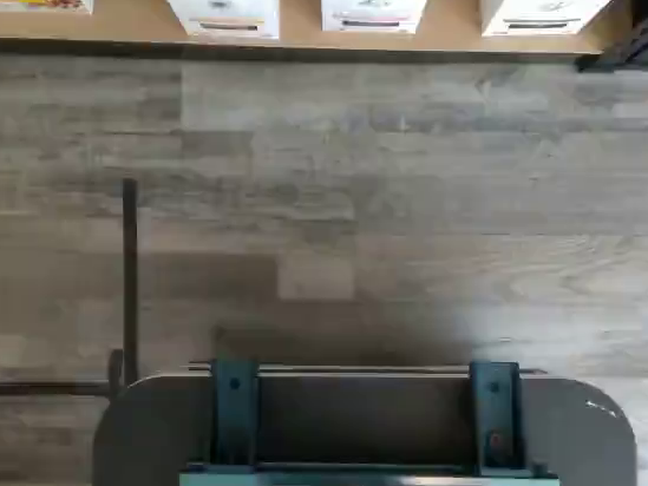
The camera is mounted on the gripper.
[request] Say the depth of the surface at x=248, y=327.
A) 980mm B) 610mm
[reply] A
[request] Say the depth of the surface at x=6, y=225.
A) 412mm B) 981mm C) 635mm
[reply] B
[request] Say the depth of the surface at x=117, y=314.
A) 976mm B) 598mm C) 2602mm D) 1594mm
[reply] A
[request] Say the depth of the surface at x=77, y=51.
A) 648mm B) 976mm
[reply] B
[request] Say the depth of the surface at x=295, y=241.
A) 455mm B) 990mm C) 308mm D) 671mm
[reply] B
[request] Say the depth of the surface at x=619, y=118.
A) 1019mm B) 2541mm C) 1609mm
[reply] A
